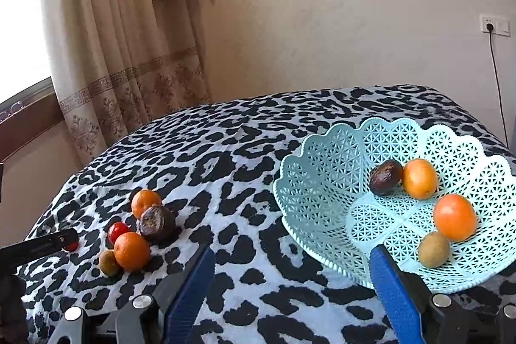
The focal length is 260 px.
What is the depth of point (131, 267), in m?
0.210
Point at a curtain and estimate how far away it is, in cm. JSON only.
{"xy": [123, 53], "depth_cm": 75.6}
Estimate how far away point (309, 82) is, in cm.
122.5
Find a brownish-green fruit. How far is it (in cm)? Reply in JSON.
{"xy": [433, 249], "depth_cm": 16.7}
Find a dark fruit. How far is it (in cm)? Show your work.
Pixel: (386, 177)
Opposite edges: (370, 191), (399, 163)
Size in the image = sqrt((399 - 370)^2 + (191 - 163)^2) = 40 px
Real size: about 3.9 cm
Distance from the camera = focal length * real size / size in the image = 260 * 3.9 / 40 = 25.4 cm
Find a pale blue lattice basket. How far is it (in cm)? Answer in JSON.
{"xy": [318, 176], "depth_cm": 25.5}
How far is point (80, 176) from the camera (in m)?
0.388
